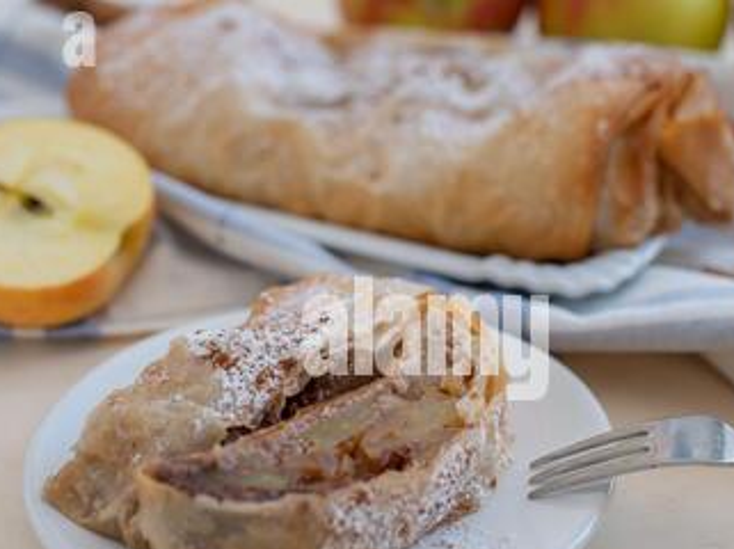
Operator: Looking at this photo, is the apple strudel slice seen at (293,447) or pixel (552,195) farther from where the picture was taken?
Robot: pixel (552,195)
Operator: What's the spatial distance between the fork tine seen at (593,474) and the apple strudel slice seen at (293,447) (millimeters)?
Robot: 93 mm
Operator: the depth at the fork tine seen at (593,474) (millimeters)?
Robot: 613 mm
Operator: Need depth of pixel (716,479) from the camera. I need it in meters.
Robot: 0.668 m
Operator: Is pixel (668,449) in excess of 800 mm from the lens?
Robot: no
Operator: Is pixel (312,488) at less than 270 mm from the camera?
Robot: no
